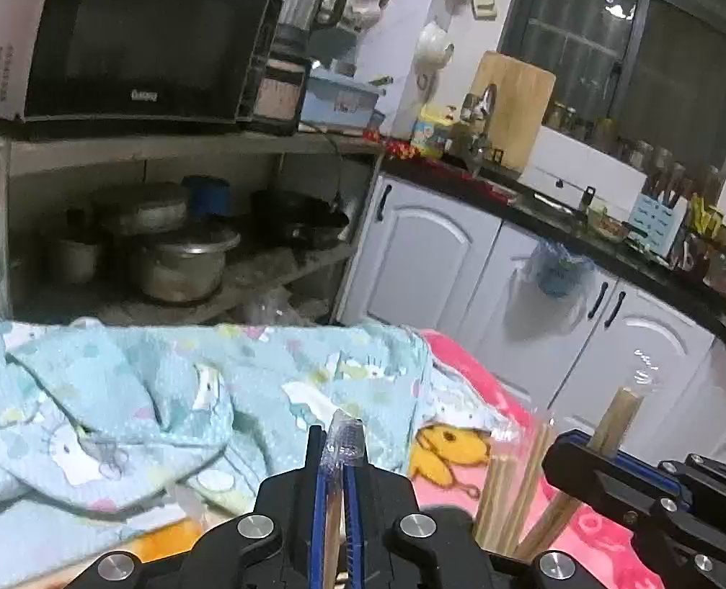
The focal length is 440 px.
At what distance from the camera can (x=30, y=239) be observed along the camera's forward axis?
688 mm

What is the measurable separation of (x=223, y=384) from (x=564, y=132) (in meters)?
1.779

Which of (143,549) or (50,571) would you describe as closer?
(50,571)

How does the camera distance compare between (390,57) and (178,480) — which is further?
(390,57)

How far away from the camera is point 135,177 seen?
0.972 meters

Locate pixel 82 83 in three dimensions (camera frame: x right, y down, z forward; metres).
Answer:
(-0.337, -0.274, 0.427)

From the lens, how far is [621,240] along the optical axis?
147.3cm

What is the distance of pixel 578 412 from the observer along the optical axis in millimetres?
1368

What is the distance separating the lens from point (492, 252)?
1.346 metres

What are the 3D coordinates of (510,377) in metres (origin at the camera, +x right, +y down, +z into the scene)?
(0.507, 0.274, 1.440)

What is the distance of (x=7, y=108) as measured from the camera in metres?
0.382

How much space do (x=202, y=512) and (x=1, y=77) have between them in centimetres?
57.3

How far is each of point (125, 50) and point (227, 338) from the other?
41.3 cm

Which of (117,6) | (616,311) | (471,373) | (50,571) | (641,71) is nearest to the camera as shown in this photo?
(50,571)

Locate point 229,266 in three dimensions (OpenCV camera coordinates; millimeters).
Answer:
(-328, -74, 1067)

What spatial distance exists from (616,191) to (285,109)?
141.4cm

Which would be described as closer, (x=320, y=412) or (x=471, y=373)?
(x=320, y=412)

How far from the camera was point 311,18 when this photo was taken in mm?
821

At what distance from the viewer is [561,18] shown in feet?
5.343

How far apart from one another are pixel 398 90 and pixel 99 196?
1.180 meters

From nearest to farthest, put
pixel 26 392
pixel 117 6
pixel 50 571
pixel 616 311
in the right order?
pixel 50 571, pixel 26 392, pixel 117 6, pixel 616 311

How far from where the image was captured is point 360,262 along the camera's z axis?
1.539 metres

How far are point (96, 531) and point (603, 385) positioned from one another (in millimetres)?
1458
